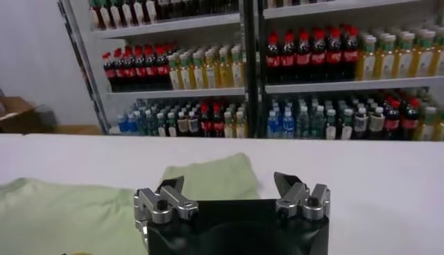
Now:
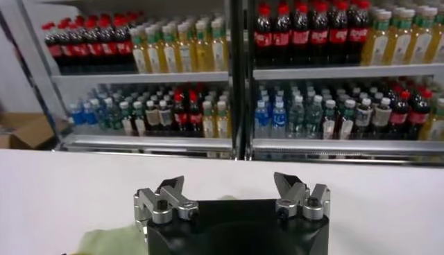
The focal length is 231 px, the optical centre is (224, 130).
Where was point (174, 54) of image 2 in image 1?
[201, 74]
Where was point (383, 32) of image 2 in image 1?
[371, 53]
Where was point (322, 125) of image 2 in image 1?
[325, 130]
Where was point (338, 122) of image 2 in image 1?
[340, 128]
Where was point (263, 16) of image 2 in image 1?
[272, 43]
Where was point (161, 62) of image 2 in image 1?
[191, 80]
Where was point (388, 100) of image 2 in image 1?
[381, 109]
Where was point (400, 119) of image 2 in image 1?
[393, 125]
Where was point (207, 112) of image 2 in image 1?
[227, 121]
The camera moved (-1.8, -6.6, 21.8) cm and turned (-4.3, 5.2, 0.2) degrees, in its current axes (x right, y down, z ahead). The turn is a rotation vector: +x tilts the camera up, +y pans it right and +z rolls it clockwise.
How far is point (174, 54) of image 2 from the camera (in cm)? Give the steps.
In image 1: (201, 74)
Lens distortion: small
Without the rotation = (201, 74) rotated by (4.3, -5.2, -0.2) degrees = (179, 54)
Disparity in x = 179 − 174 = 5 px, too small to triangulate
Estimated depth ≈ 99.5 cm
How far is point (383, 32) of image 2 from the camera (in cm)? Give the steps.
In image 1: (371, 53)
Lens distortion: small
Without the rotation = (371, 53) rotated by (4.3, -5.2, -0.2) degrees = (346, 37)
Disparity in x = 346 − 383 = -37 px
Pixels from centre = 346 − 224 = 122 px
Depth = (focal length × move right − pixels from centre × move ahead) / disparity = (231 × (-1.8) − 122 × 21.8) / (-37) = (-415.8 − 2659.6) / (-37) = -3075.4 / (-37) = 83.1 cm
